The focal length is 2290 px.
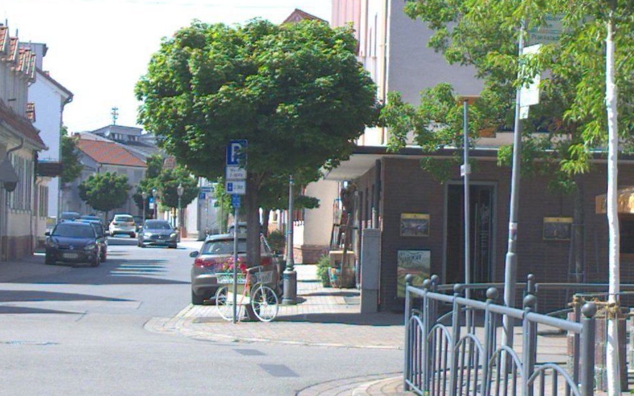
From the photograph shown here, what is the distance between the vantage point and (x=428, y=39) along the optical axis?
40491 millimetres

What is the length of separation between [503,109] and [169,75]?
704cm

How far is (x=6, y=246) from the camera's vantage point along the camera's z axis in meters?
68.0

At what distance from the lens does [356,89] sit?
123 ft

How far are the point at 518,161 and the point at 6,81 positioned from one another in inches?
1455

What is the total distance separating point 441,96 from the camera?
40.5 meters

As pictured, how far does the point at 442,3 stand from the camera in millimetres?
40364

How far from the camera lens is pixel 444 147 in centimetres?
3642

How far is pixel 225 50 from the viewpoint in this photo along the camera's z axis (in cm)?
3781

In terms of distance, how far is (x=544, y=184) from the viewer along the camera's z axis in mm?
40430

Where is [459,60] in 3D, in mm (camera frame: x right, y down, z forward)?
(2509, -2408, 40496)

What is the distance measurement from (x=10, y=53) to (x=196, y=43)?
2823cm

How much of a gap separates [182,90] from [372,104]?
3416 mm

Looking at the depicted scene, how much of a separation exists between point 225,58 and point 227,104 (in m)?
0.74

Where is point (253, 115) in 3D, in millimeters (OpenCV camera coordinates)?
(-1029, -1329, 37214)

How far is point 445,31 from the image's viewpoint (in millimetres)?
40474

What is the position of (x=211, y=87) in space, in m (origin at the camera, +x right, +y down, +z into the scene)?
(-1.75, -1.82, 37.77)

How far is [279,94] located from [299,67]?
21.6 inches
